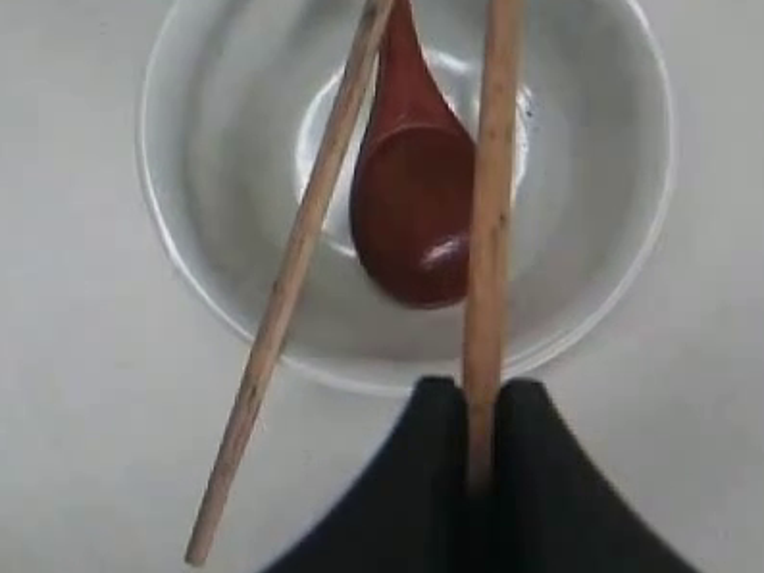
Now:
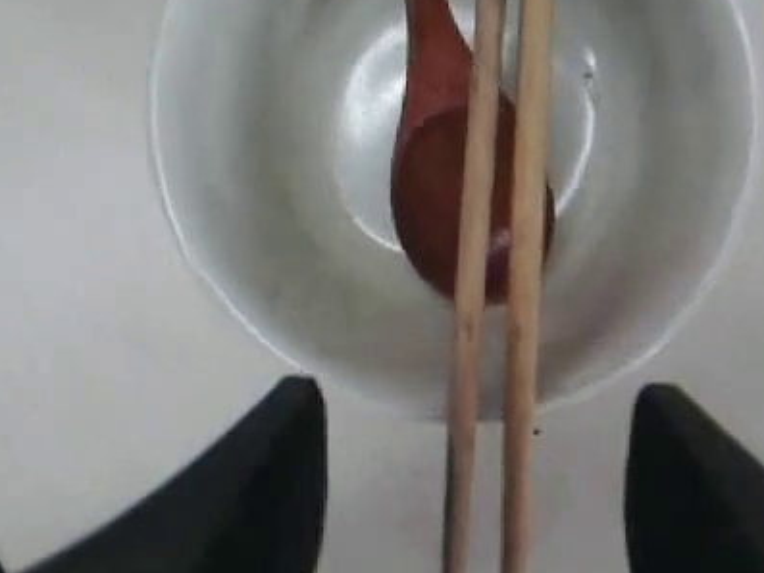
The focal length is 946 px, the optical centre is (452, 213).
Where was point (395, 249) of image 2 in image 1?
[349, 253]
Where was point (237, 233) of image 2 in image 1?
[214, 229]
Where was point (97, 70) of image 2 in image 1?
[85, 85]
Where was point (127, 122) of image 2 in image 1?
[110, 134]
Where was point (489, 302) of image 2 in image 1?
[434, 306]
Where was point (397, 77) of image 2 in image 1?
[359, 107]
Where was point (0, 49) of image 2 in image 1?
out of view
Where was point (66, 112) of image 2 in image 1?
[53, 122]
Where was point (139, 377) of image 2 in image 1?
[104, 369]
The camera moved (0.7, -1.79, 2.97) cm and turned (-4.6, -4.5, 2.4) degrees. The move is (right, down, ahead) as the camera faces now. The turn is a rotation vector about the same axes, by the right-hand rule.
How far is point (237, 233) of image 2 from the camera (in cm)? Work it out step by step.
Match in image 1: (214, 229)
Lens distortion: small
Without the rotation = (214, 229) rotated by (4.6, 4.5, -2.4) degrees = (291, 162)
Parallax in y = 162 - 233 = -71 px
Pixels from centre = 162 - 213 = -51 px
Depth = (focal length * move down - pixels from centre * move ahead) / parallax = (946 * (-1.79) - (-51) * 2.97) / (-71) = (-1693.34 - (-151.47)) / (-71) = -1541.87 / (-71) = 21.7 cm
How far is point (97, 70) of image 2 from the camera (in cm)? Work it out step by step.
Match in image 1: (85, 85)
Lens distortion: small
Without the rotation = (85, 85) rotated by (4.6, 4.5, -2.4) degrees = (157, 25)
Parallax in x = 157 - 97 = 60 px
Pixels from centre = 157 - 452 = -295 px
Depth = (focal length * move right - pixels from centre * move ahead) / parallax = (946 * 0.7 - (-295) * 2.97) / 60 = (662.2 - (-876.15)) / 60 = 1538.35 / 60 = 25.6 cm
